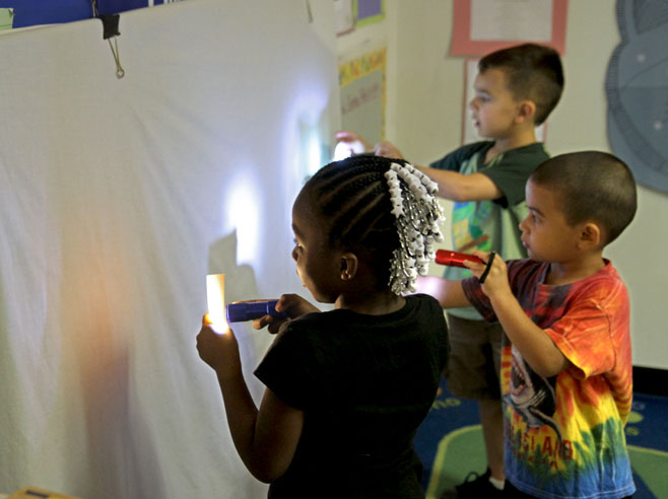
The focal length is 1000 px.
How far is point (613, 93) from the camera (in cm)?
298.5
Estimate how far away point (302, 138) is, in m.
2.066
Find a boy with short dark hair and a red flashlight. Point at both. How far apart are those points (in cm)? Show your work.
Boy with short dark hair: pixel (491, 214), depth ≈ 233.3 cm
Red flashlight: pixel (455, 258), depth ≈ 185.7 cm
Difference across the image ≈ 17.3 cm
Depth difference = 233.3 − 185.7 = 47.6 cm
Straight-line distance = √(difference across the image² + depth difference²) = √(17.3² + 47.6²) = 50.6 cm
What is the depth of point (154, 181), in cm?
166.0
